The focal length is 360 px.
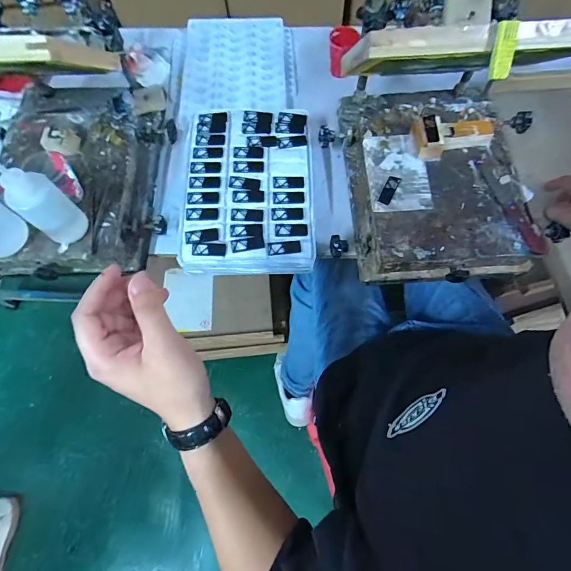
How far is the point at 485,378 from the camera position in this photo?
0.578 metres

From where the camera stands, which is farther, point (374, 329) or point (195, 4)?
point (195, 4)

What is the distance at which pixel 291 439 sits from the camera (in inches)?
45.34

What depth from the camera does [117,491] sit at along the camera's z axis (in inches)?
42.65

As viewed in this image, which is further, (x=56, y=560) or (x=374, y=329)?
(x=56, y=560)

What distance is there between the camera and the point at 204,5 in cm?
120.8

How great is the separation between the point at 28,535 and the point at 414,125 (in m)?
1.501

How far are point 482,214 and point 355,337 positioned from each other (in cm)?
29.0

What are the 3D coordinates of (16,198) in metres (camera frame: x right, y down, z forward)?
(-0.359, -0.117, 0.480)

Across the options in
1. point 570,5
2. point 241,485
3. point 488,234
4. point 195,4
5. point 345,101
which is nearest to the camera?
point 241,485

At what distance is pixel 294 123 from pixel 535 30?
0.376 metres

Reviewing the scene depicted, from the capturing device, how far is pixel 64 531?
107.2 cm

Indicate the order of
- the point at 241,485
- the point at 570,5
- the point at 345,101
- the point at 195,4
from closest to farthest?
the point at 241,485
the point at 345,101
the point at 570,5
the point at 195,4

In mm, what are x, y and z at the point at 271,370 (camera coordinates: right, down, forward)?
(-47, 294, 1240)

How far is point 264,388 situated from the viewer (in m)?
1.216

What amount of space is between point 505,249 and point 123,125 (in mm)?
690

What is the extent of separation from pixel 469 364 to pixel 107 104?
2.730 feet

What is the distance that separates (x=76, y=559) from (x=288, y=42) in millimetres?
1497

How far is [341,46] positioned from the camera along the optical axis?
2.444 feet

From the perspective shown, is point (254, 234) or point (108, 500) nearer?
point (254, 234)

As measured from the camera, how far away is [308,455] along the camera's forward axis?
1.132m

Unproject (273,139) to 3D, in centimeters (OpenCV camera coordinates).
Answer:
(-2.2, -26.6, 65.3)

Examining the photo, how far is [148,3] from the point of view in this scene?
3.808 ft
